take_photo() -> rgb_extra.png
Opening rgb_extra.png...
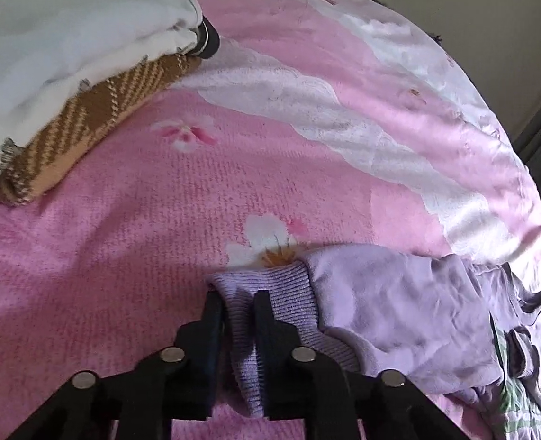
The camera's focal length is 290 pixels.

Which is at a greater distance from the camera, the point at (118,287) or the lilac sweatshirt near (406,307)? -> the lilac sweatshirt near (406,307)
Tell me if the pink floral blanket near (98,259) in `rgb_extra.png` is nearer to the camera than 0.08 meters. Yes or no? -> no
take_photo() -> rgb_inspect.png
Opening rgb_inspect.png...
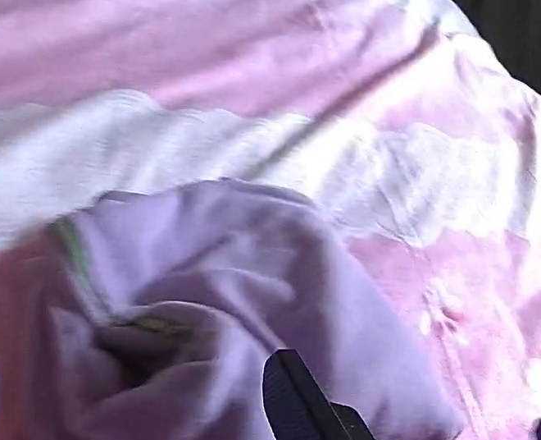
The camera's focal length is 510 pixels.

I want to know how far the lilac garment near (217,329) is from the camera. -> 0.16 meters
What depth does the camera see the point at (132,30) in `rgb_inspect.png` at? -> 0.46 meters
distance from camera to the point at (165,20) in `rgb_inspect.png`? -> 0.48 meters
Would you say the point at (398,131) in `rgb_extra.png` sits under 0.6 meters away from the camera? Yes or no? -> yes
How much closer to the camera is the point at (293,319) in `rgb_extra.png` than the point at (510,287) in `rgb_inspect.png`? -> 0.25 meters
